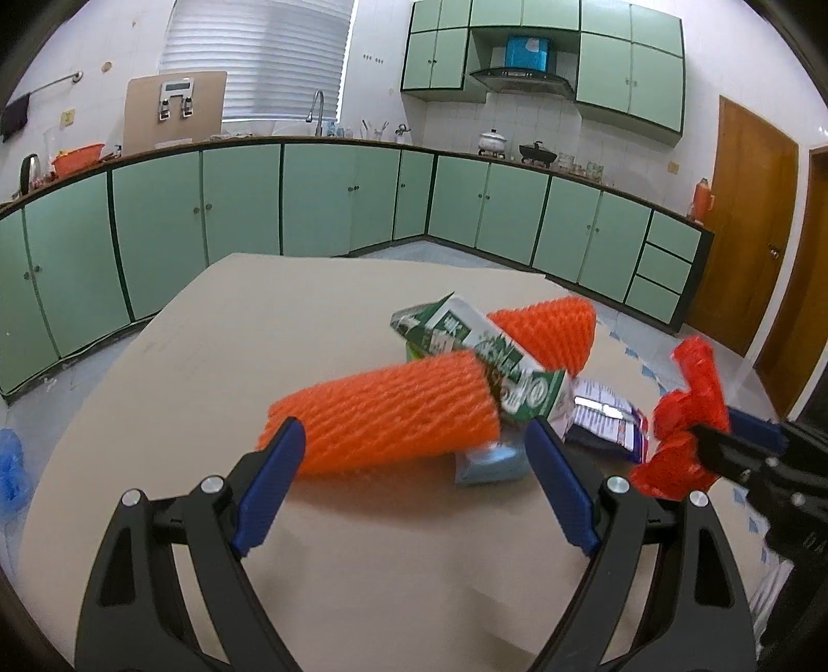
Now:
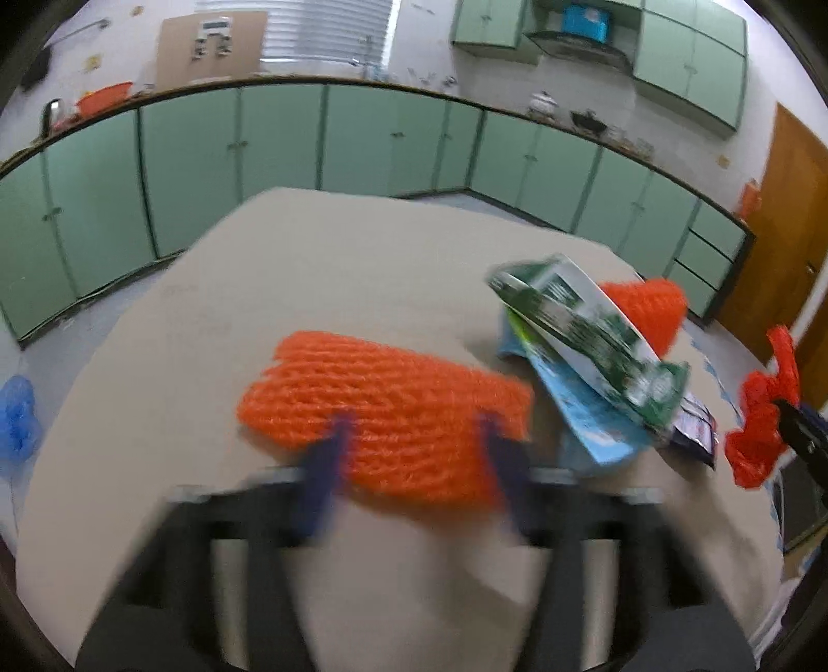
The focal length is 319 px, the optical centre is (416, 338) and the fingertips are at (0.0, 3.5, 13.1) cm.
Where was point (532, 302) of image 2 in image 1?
[424, 337]
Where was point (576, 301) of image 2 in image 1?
[465, 331]
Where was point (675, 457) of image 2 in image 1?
[600, 459]
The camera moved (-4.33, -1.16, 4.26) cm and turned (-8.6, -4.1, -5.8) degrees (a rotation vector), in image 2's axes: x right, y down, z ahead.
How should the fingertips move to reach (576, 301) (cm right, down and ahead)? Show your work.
In image 1: (465, 331)
Lens distortion: too large to triangulate
Depth by eye ≈ 16.5 cm
Right of the camera ≈ 9.1 cm
Down from the camera ≈ -2.1 cm
Offset = (right, down, depth) - fingertips = (9.1, -2.1, 16.5) - (0.0, 3.5, 13.1) = (9.1, -5.6, 3.4) cm
Between the fingers? no
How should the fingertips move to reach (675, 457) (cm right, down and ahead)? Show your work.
In image 1: (600, 459)
Lens distortion: too large to triangulate
Depth by eye ≈ 15.6 cm
Right of the camera ≈ 18.2 cm
Down from the camera ≈ 8.3 cm
Offset = (right, down, depth) - fingertips = (18.2, 8.3, 15.6) - (0.0, 3.5, 13.1) = (18.2, 4.8, 2.5) cm
Between the fingers? no
